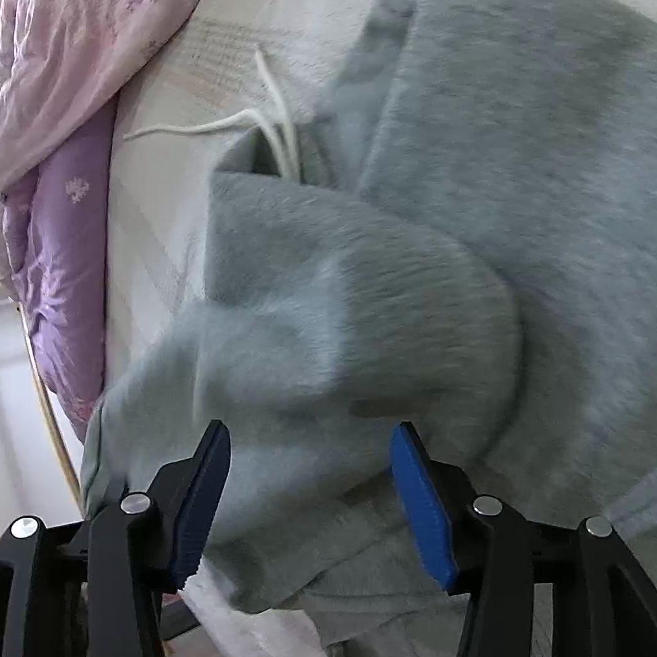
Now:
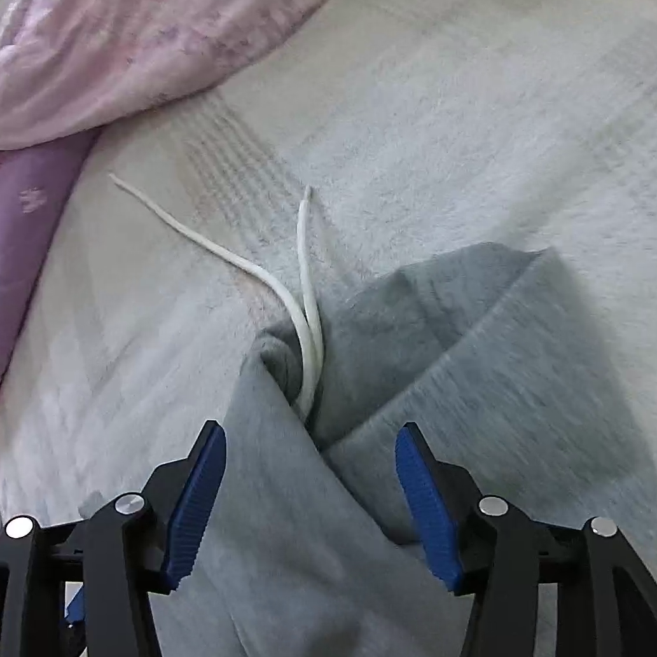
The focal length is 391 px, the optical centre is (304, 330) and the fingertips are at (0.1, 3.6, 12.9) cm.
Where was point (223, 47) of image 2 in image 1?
out of view
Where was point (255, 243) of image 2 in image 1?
[260, 90]
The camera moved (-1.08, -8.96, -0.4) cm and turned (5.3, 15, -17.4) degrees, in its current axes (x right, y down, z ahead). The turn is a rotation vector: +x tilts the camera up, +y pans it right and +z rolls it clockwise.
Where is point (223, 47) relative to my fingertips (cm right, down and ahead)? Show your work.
In image 1: out of view, so can't triangulate
Depth: about 22.2 cm
Right of the camera: about -5.8 cm
Down from the camera: about -20.2 cm
From the fingertips = (right, down, depth) - fingertips = (-5.8, -20.2, 22.2) - (0.1, 3.6, 12.9) = (-5.9, -23.8, 9.3) cm
If I closed now, would that point be between the fingertips? no
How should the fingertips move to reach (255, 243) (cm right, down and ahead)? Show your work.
In image 1: (260, 90)
Lens distortion: too large to triangulate
Depth: about 21.7 cm
Right of the camera = (x - centre x) * depth / focal length = (255 - 304) * 21.7 / 391 = -2.7 cm
Down from the camera = (y - centre y) * depth / focal length = (243 - 330) * 21.7 / 391 = -4.8 cm
From the fingertips = (right, down, depth) - fingertips = (-2.7, -4.8, 21.7) - (0.1, 3.6, 12.9) = (-2.8, -8.4, 8.8) cm
If I closed now, would that point be between the fingertips? no
